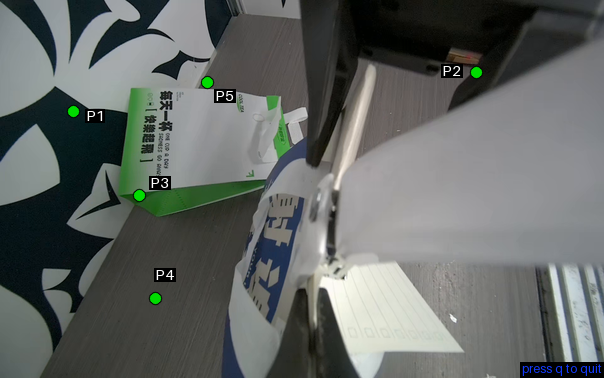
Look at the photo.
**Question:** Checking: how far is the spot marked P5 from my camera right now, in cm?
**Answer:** 52.2 centimetres.

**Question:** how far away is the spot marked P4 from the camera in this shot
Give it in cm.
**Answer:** 34.9 centimetres.

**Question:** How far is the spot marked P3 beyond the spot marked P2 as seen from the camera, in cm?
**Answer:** 22.2 centimetres.

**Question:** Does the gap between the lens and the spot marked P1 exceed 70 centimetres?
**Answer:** Nope.

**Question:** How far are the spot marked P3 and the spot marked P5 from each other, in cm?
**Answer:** 32.1 centimetres.

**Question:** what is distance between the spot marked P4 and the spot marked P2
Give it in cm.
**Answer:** 47.3 centimetres.

